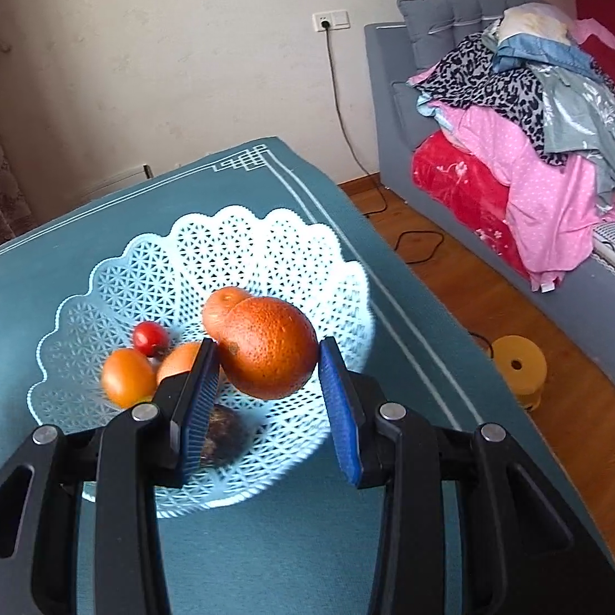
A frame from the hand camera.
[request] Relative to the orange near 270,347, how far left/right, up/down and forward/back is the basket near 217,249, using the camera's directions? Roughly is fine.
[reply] left by 0.04 m, up by 0.04 m and forward by 0.16 m
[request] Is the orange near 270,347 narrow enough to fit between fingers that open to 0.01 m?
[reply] no
